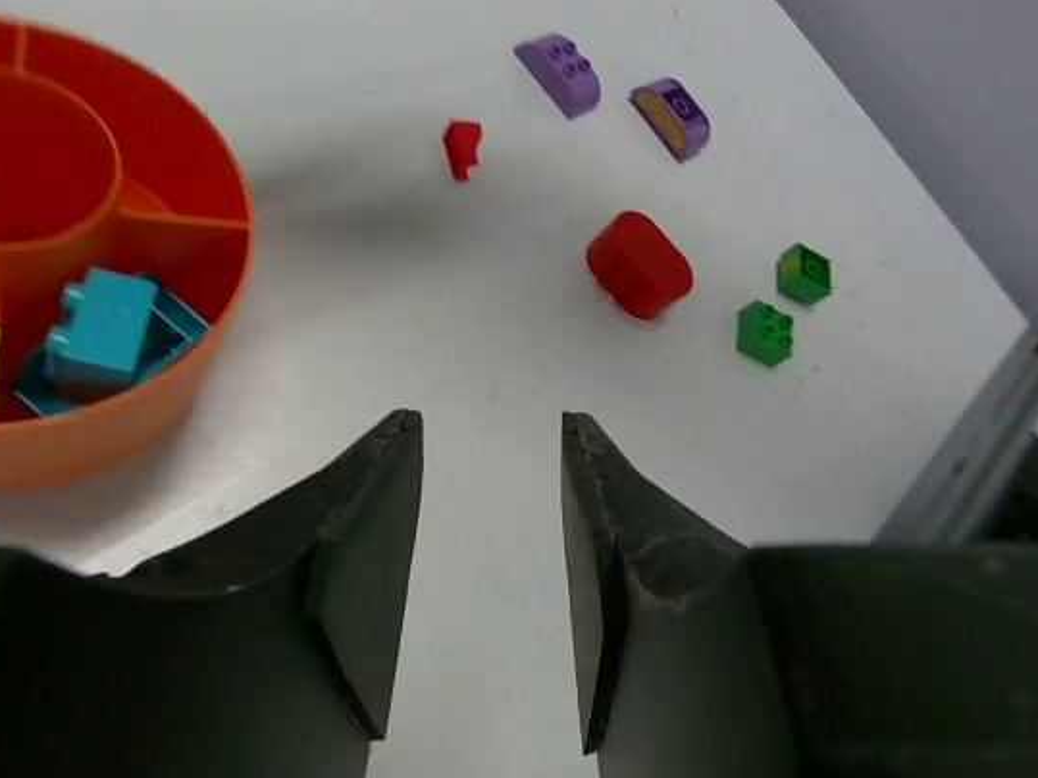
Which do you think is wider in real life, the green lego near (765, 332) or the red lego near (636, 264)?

the red lego

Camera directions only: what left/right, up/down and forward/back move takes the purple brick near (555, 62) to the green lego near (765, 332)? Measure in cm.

right: 13.4 centimetres, then down: 18.2 centimetres, then back: 2.1 centimetres

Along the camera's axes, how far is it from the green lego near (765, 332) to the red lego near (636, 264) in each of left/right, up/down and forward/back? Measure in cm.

left: 9.1 centimetres, then up: 3.9 centimetres, then back: 4.5 centimetres

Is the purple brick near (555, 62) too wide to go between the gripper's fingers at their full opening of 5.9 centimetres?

no

